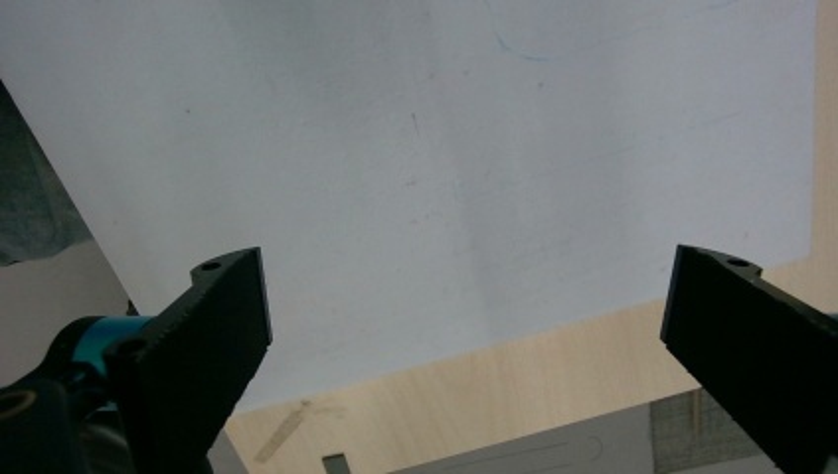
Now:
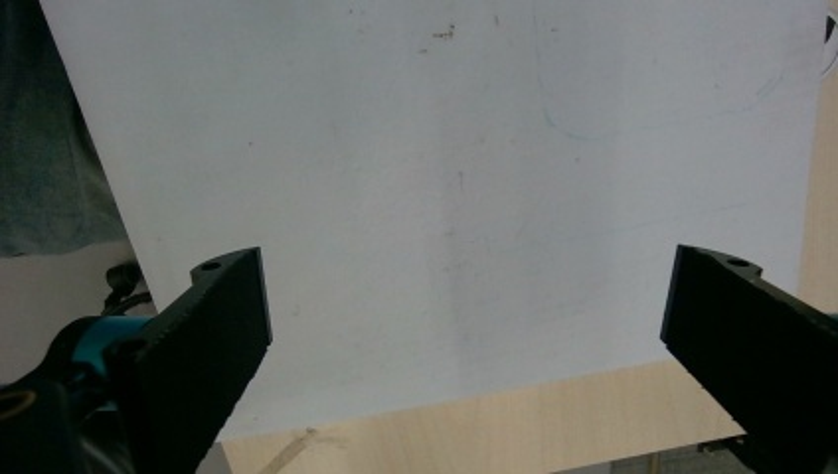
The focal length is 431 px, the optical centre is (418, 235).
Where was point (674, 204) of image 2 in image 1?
[657, 122]
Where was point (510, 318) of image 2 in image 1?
[491, 267]
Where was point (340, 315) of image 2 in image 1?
[312, 281]
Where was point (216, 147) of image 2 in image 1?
[154, 119]
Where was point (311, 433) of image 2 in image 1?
[306, 405]
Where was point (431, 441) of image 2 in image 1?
[430, 403]
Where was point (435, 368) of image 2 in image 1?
[419, 327]
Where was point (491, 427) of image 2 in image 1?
[489, 384]
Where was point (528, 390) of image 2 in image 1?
[524, 342]
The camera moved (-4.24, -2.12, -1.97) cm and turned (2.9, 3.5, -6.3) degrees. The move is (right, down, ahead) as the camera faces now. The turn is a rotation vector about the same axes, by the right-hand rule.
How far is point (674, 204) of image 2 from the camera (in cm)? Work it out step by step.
Same point in image 1: (657, 122)
Lens distortion: small
With the camera's turn undone = (657, 122) rotated by (-2.9, -3.5, 6.3) degrees = (631, 172)
Shift in x = 631 - 674 = -43 px
Pixels from centre = 631 - 418 = 213 px
Depth = (focal length · move right - pixels from centre · move ahead) / shift = (431 · (-4.24) - 213 · (-1.97)) / (-43) = (-1827.44 - (-419.61)) / (-43) = -1407.83 / (-43) = 32.7 cm
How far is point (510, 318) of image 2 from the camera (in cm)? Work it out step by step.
Same point in image 1: (491, 267)
Lens distortion: small
With the camera's turn undone = (491, 267) rotated by (-2.9, -3.5, 6.3) degrees = (459, 295)
Shift in x = 459 - 510 = -51 px
Pixels from centre = 459 - 418 = 41 px
Depth = (focal length · move right - pixels from centre · move ahead) / shift = (431 · (-4.24) - 41 · (-1.97)) / (-51) = (-1827.44 - (-80.77)) / (-51) = -1746.67 / (-51) = 34.2 cm
